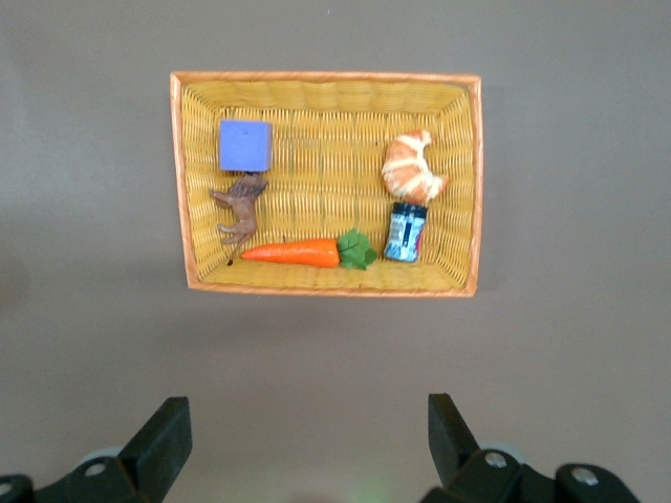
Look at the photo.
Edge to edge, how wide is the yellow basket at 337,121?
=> ~39.4 cm.
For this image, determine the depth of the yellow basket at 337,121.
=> ~56.8 cm.
